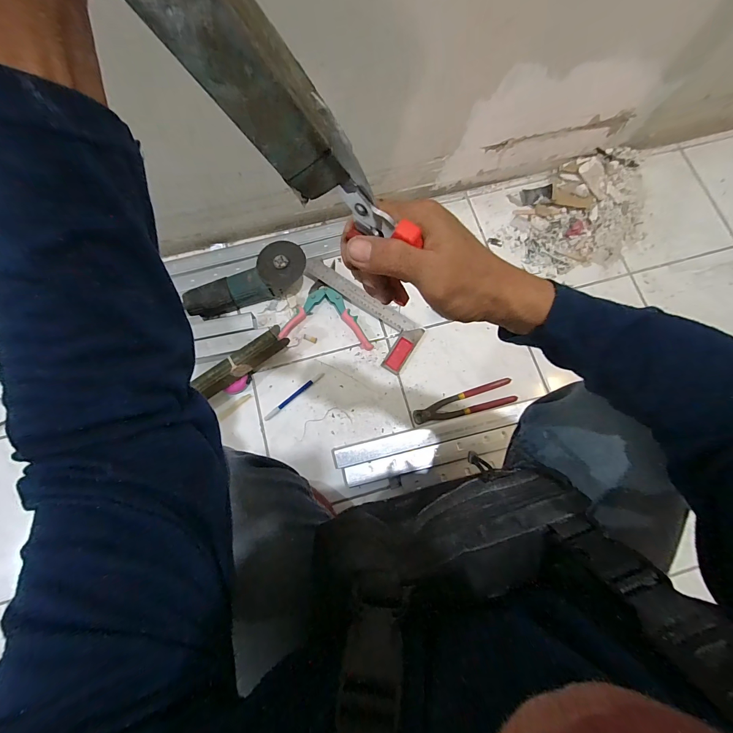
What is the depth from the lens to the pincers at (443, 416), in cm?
71.7
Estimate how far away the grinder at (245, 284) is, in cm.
72.6
